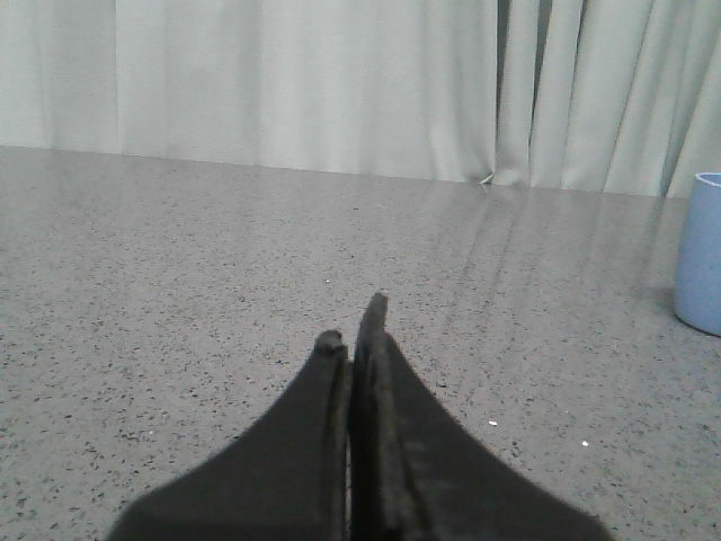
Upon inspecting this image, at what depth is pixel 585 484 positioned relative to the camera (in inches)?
9.53

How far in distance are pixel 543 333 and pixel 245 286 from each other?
0.210 meters

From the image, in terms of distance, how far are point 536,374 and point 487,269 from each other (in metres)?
0.164

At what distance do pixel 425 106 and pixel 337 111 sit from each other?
0.401 ft

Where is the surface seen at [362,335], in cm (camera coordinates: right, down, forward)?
(0.0, 2.0, 12.4)

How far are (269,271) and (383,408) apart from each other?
35.3 centimetres

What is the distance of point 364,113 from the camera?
2.501 feet

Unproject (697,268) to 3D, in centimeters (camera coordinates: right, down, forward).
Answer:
(23.7, 1.6, 39.2)

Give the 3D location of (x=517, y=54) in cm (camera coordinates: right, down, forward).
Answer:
(21.0, -25.7, 74.9)

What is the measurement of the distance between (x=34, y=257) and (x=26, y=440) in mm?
217

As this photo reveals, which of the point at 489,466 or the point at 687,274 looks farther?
the point at 687,274

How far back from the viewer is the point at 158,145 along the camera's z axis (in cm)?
74.5

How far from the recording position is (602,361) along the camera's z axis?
13.63 inches

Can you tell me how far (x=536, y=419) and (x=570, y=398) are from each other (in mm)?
34

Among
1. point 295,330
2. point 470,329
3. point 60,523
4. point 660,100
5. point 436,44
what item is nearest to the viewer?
point 60,523

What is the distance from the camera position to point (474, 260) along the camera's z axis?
19.54 inches

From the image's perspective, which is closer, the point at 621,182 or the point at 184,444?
the point at 184,444

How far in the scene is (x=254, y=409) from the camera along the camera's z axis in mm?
266

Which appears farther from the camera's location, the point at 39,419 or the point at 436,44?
the point at 436,44

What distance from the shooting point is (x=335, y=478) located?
72 mm

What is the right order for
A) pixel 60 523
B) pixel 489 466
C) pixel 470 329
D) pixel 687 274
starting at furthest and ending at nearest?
1. pixel 687 274
2. pixel 470 329
3. pixel 60 523
4. pixel 489 466

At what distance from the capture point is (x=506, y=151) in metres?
0.801

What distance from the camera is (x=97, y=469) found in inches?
8.73
